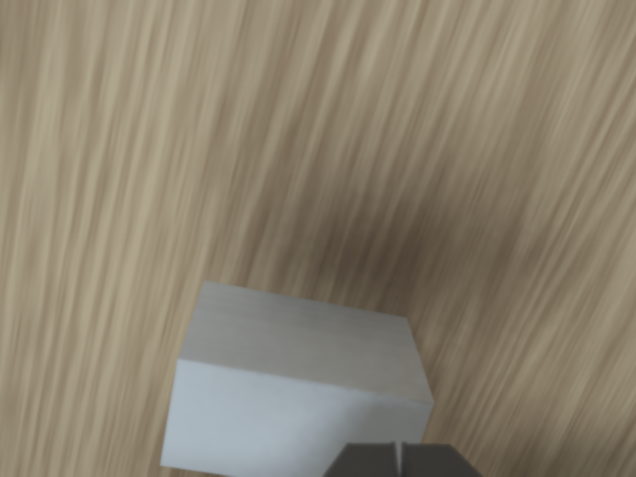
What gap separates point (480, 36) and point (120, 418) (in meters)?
0.151

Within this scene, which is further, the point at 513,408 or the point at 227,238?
the point at 513,408

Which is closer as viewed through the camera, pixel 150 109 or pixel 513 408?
pixel 150 109

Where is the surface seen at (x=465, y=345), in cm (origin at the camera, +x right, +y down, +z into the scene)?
(4.4, 3.2, 18.9)

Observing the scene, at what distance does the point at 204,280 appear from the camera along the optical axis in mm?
180

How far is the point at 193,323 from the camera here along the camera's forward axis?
15.6 centimetres

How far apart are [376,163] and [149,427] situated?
10.7 centimetres

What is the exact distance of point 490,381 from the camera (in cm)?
19.4

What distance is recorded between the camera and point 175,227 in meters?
0.174

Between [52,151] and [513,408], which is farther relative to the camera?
[513,408]

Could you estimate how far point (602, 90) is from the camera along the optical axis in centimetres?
16.3

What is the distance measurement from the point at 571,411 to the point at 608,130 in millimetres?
89

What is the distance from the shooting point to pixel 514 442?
0.203 meters

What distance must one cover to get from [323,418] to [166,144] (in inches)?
3.14

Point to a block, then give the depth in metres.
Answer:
(289,385), 0.143 metres

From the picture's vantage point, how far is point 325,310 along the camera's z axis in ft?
0.584

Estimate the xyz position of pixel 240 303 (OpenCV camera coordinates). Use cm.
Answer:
(-2.1, 1.7, 17.1)

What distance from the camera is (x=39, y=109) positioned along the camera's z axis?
0.162 metres
